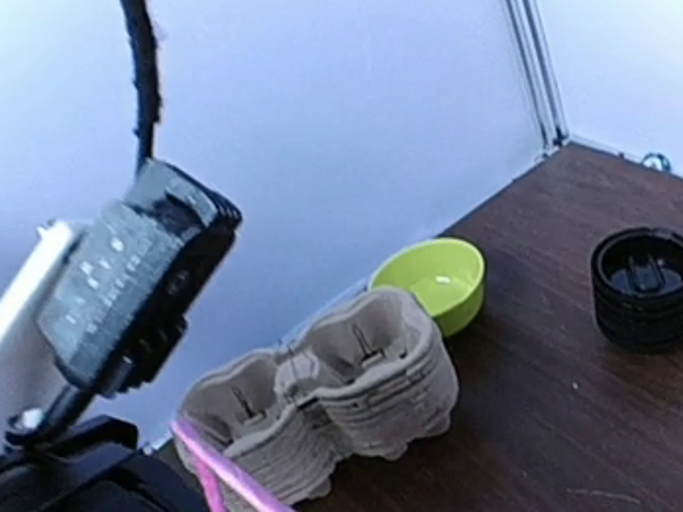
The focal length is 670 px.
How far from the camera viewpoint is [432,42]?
0.737m

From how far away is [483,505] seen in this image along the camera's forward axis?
1.509ft

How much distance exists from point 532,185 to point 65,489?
69.2 centimetres

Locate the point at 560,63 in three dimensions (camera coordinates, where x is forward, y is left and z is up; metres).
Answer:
(0.775, -0.264, 0.244)

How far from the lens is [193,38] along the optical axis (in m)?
0.612

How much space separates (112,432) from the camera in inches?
7.85

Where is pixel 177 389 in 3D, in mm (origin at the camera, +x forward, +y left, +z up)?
(722, 185, -145)

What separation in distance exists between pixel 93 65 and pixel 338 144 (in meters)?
0.279

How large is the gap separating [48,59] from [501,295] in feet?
1.582

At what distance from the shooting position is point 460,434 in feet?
1.705

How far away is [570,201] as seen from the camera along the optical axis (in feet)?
2.311

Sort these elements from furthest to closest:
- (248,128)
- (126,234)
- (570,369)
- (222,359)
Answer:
(222,359), (248,128), (570,369), (126,234)

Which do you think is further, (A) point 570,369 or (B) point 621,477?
(A) point 570,369

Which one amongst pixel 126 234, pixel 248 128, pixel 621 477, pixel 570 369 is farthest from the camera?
pixel 248 128

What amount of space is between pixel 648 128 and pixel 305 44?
39.4cm

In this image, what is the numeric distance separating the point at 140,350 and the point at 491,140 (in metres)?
0.735

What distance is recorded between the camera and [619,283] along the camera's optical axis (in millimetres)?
508

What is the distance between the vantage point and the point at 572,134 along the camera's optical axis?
2.741ft

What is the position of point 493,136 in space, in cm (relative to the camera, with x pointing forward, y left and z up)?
(82.7, -19.0, 15.5)

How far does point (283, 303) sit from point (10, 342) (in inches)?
24.38

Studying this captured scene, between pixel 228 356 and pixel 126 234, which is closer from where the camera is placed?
pixel 126 234

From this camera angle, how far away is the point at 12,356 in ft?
0.476

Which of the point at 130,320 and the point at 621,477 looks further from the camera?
the point at 621,477
